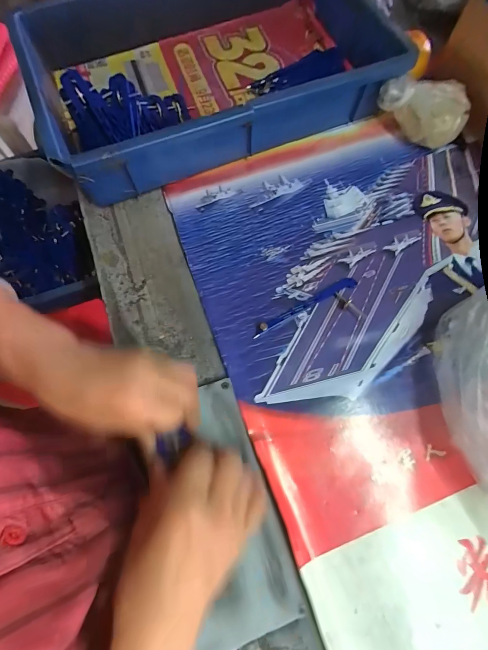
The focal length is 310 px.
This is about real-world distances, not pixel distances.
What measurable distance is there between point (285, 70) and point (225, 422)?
45.7cm

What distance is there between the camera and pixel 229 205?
1.261 ft

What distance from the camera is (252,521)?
0.23 m

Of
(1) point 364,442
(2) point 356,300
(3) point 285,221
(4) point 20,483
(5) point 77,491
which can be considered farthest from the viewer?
(3) point 285,221

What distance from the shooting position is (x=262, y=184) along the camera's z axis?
0.39 m

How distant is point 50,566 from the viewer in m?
0.18

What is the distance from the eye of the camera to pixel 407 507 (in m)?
0.28

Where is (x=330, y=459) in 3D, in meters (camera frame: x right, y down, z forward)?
(0.079, 0.123, 0.289)

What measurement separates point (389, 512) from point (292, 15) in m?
0.68

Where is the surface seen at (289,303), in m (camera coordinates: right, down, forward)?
(0.050, -0.024, 0.342)

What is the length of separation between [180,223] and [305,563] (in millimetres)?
360

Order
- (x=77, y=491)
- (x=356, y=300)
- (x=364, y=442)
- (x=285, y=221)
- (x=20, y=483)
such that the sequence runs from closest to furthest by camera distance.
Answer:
(x=20, y=483) < (x=77, y=491) < (x=364, y=442) < (x=356, y=300) < (x=285, y=221)

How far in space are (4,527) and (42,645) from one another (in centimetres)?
6.0

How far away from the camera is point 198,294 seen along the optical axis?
0.35 metres

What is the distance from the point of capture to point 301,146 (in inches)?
16.15

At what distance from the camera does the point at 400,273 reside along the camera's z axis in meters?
0.35

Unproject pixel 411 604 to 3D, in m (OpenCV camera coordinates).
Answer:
(0.136, 0.226, 0.254)

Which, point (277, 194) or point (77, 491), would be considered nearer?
point (77, 491)

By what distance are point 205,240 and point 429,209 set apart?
0.27 meters

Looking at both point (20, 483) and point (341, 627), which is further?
point (341, 627)

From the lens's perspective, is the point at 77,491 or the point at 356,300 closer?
the point at 77,491

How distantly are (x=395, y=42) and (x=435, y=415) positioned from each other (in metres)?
0.43

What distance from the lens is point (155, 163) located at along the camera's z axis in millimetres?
344
